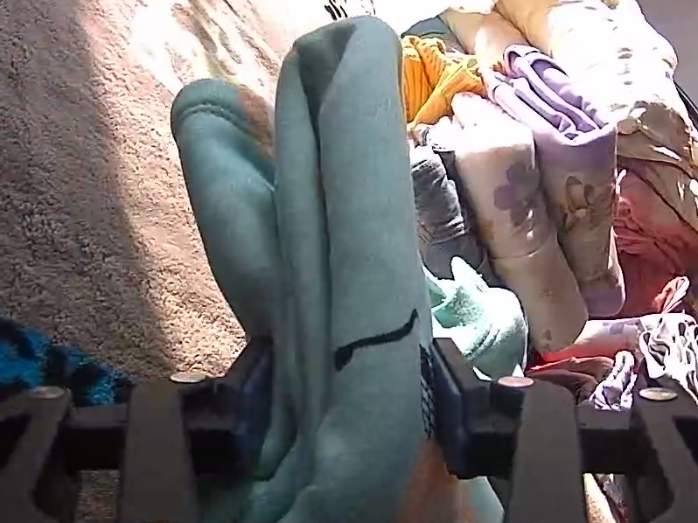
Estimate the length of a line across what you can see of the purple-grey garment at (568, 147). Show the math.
True size ≈ 23.2 cm
Endpoints: (522, 46), (617, 255)
Size in the image = √((617 − 522)² + (255 − 46)²) = 230 px
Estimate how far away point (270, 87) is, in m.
0.500
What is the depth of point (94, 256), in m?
0.241
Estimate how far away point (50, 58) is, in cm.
26.0
